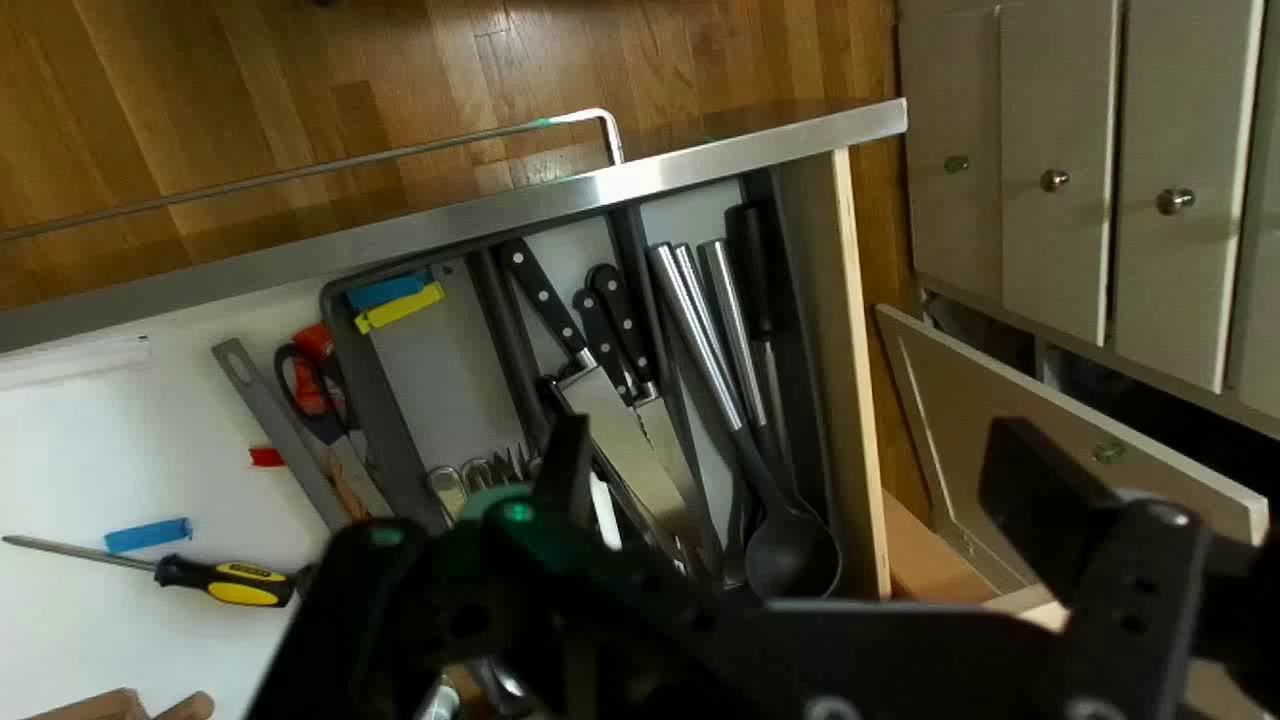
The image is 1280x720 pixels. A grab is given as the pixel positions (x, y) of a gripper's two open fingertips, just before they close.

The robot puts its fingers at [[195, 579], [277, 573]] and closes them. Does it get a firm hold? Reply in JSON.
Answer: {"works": false, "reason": "too_narrow"}

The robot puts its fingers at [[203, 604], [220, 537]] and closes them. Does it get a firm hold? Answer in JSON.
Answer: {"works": true}

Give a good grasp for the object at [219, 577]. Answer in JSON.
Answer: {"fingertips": [[229, 606], [244, 545]]}

